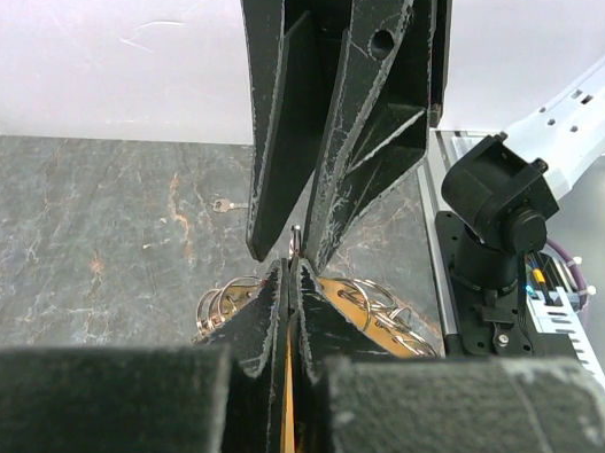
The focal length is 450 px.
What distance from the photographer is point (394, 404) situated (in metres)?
0.032

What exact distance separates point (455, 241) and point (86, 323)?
0.395 m

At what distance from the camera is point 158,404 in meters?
0.031

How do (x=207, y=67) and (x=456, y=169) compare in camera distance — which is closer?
(x=456, y=169)

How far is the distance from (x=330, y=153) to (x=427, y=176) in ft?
1.628

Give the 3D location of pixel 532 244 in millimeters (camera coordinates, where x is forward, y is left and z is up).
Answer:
(385, -196, -15)

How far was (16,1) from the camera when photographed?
24.46 inches

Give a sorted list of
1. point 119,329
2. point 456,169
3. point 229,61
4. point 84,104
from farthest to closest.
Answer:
1. point 84,104
2. point 229,61
3. point 119,329
4. point 456,169

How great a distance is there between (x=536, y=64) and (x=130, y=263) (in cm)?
61.0

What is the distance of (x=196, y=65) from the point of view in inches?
26.03

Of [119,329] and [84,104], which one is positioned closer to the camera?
[119,329]

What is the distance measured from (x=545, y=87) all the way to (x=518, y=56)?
70mm

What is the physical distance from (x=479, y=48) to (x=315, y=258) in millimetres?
592

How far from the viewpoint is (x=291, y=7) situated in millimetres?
158

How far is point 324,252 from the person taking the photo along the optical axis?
16.0 centimetres

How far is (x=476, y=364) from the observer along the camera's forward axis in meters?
0.034

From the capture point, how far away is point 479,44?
0.623m

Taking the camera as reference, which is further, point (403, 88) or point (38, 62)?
point (38, 62)

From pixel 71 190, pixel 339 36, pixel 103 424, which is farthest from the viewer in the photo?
pixel 71 190

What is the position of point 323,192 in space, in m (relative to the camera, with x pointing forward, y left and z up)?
(0.153, -0.007, 0.012)

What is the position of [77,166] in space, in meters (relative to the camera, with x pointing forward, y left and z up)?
(0.642, 0.326, 0.087)

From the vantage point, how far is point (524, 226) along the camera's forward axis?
364mm

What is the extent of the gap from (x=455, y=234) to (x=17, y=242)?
0.510 m
